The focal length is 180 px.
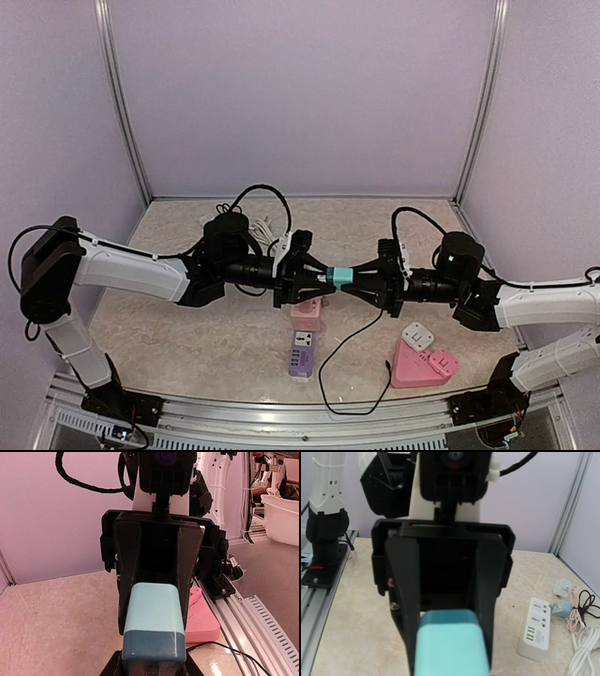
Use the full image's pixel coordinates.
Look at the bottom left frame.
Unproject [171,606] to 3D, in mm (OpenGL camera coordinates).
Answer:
(10, -19, -82)

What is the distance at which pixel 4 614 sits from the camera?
1.475 ft

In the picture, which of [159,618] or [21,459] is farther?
[21,459]

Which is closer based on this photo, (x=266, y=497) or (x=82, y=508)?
(x=82, y=508)

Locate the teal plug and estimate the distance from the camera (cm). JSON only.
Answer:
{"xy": [153, 620], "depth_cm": 7.5}

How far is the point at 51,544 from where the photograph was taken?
62.3cm

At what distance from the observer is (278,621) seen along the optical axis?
1.067 ft

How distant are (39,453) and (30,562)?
0.425m

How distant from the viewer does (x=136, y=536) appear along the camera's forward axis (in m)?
0.128

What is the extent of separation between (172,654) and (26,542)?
0.735 meters

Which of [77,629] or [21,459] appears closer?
[77,629]

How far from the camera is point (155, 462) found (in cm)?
10.2

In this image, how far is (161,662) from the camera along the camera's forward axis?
0.064m

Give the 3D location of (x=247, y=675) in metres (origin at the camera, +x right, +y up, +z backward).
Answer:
(0.171, -0.193, -0.244)

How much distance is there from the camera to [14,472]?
0.470 meters

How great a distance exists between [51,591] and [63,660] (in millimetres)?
283

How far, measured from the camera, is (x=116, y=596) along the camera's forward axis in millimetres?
483

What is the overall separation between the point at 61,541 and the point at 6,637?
15.35 inches
